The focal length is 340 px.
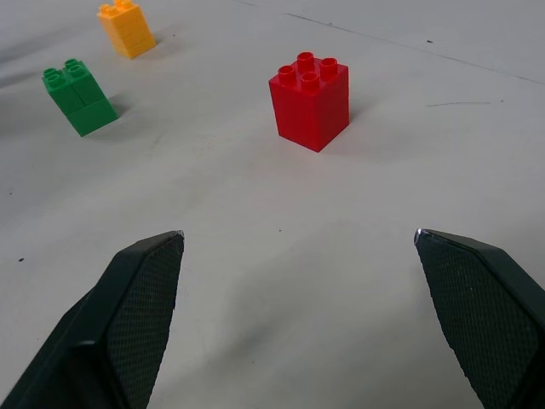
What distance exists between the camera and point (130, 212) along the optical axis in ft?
0.558

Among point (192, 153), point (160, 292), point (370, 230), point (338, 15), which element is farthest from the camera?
point (338, 15)

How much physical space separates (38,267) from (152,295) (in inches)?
4.64

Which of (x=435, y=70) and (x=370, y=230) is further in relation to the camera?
(x=435, y=70)

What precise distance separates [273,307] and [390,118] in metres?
0.126

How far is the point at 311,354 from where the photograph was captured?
0.111m

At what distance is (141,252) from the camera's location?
0.250ft

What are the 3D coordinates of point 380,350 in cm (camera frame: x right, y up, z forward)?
(3.5, -4.6, 10.5)

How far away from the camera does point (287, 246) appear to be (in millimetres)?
141

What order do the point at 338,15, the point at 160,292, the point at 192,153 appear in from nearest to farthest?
1. the point at 160,292
2. the point at 192,153
3. the point at 338,15

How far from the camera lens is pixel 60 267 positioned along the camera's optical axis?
15.6cm

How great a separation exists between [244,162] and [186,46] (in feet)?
0.580

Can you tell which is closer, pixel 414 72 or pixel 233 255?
pixel 233 255

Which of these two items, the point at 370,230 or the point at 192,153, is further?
the point at 192,153

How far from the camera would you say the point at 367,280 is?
0.123 m

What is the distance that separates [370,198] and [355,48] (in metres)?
0.144

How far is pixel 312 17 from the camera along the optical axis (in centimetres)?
28.8

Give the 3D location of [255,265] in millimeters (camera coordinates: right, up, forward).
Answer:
(-6, -25, 136)

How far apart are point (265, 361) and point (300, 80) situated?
128 mm

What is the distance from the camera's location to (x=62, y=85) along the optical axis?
0.208m

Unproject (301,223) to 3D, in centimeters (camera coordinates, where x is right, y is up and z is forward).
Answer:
(1.4, -0.8, 14.8)

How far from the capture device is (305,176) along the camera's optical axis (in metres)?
0.169
